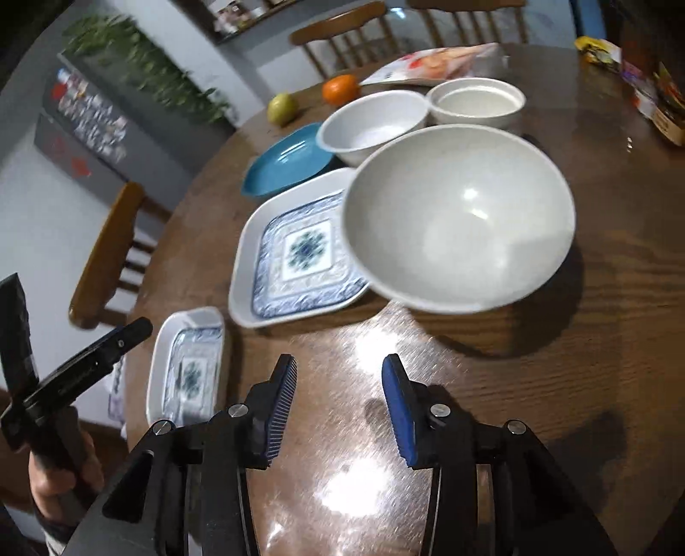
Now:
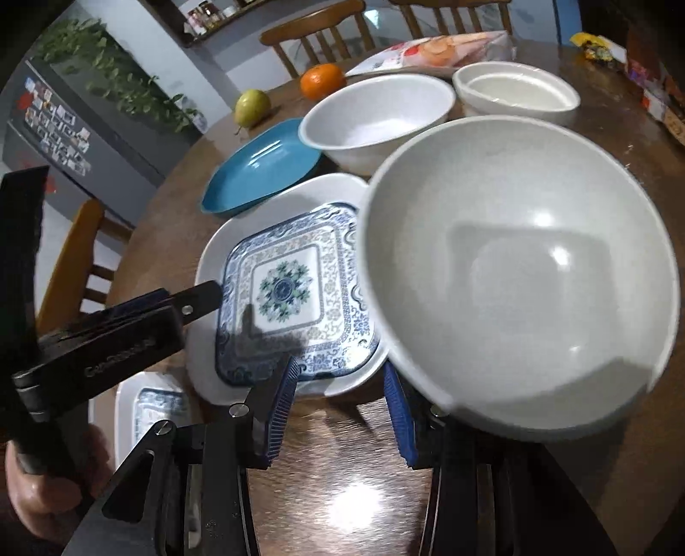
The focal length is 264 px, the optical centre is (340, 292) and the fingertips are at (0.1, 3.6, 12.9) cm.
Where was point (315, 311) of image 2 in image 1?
[328, 262]
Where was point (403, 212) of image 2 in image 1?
[375, 196]
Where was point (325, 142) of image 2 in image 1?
[336, 146]
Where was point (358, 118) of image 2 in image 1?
[362, 125]
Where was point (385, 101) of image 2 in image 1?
[382, 112]
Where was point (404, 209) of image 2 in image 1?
[376, 194]
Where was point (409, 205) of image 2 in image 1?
[380, 192]
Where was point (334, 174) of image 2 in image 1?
[343, 171]
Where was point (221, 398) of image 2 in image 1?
[254, 325]
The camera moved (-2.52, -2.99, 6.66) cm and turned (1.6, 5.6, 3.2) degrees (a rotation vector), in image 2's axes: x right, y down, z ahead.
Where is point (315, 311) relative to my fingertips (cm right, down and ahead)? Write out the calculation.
Match in image 1: (328, 262)
Lens distortion: small
Corrected for the turn = (328, 262) rotated by (-1.6, -5.6, -3.2) degrees = (301, 271)
Disparity in y = 271 − 311 = -40 px
Pixels from centre = 271 − 292 = -21 px
Depth = (focal length × move down − pixels from centre × move ahead) / disparity = (264 × (-2.99) − (-21) × 6.66) / (-40) = (-789.36 − (-139.86)) / (-40) = -649.5 / (-40) = 16.2 cm
Right of the camera = (x − centre x) × depth / focal length = (315 − 340) × 16.2 / 264 = -1.5 cm
Down from the camera = (y − centre y) × depth / focal length = (311 − 292) × 16.2 / 264 = 1.2 cm
Offset = (right, down, depth) − fingertips = (-1.5, 1.2, 16.2) − (0.1, 3.6, 12.9) = (-1.6, -2.4, 3.3) cm
Between the fingers? no
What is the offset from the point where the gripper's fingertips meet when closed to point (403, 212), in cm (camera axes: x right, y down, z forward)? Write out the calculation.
Match in image 1: (375, 196)
Lens distortion: small
Corrected for the turn = (375, 196) rotated by (-1.6, -5.6, -3.2) degrees = (344, 204)
Disparity in x = 344 − 403 = -59 px
Pixels from centre = 344 − 340 = 4 px
Depth = (focal length × move right − pixels from centre × move ahead) / disparity = (264 × (-2.52) − 4 × 6.66) / (-59) = (-665.28 − 26.64) / (-59) = -691.92 / (-59) = 11.7 cm
Right of the camera ≈ 3.0 cm
Down from the camera ≈ -3.7 cm
Offset = (right, down, depth) − fingertips = (3.0, -3.7, 11.7) − (0.1, 3.6, 12.9) = (2.9, -7.3, -1.2) cm
Between the fingers? no
